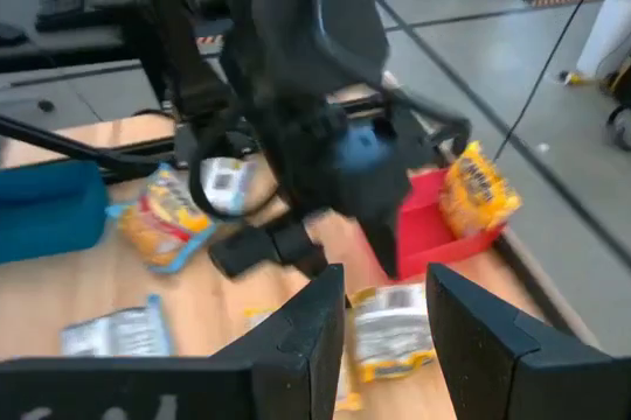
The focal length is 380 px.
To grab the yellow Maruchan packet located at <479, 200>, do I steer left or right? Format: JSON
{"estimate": "right"}
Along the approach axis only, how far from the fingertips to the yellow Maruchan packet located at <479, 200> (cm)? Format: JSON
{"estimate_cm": 37.3}
